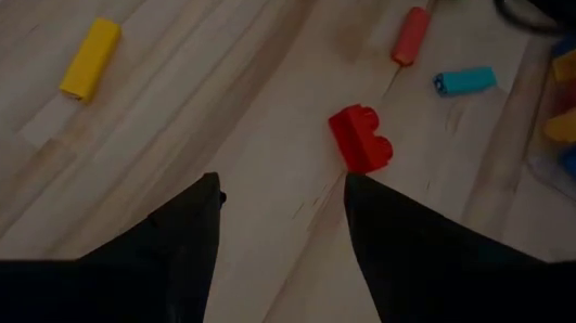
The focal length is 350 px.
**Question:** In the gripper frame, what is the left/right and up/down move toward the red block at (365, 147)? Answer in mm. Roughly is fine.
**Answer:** 89 mm to the right, then 69 mm down

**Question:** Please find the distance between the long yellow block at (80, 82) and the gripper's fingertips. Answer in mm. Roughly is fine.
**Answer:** 248 mm

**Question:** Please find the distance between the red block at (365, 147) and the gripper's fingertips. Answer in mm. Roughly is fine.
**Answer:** 230 mm

